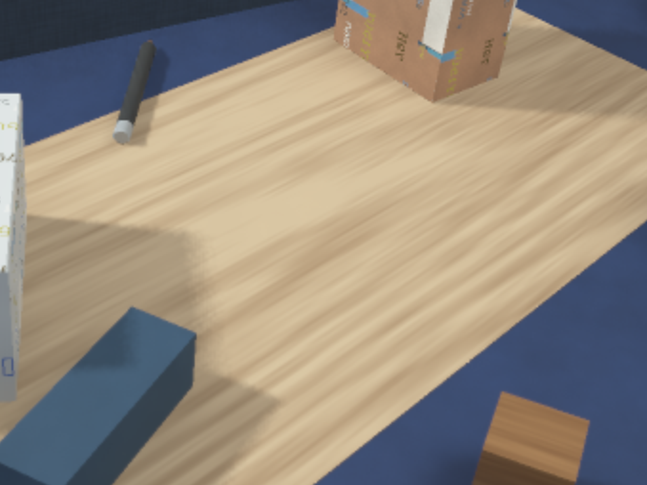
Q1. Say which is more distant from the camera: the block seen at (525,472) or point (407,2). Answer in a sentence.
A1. Point (407,2) is farther.

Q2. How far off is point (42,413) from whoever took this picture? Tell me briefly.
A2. Estimated at 43.0 centimetres.

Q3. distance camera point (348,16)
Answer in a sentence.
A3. It's roughly 74.8 centimetres from the lens.

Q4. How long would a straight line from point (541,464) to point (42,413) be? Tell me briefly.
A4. About 19.3 centimetres, straight-line.

